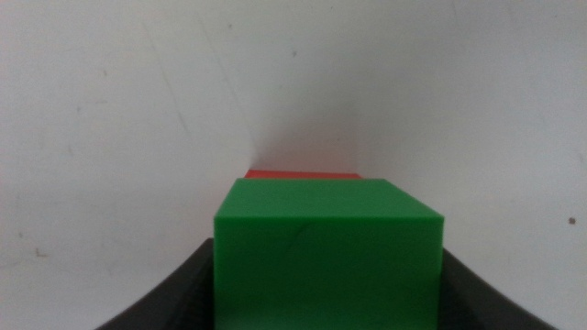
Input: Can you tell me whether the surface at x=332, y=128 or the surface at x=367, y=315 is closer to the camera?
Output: The surface at x=367, y=315.
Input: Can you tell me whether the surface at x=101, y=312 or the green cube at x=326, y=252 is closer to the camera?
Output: The green cube at x=326, y=252.
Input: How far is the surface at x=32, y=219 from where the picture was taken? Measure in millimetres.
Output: 189 mm.
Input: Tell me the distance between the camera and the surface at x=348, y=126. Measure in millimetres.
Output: 188 mm.
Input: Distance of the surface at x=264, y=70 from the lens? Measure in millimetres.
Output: 183 mm.
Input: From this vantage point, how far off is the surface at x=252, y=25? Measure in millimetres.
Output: 180 mm.
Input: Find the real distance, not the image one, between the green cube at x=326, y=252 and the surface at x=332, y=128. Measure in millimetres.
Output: 98 mm.
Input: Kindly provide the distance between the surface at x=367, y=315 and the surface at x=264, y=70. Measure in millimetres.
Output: 118 mm.
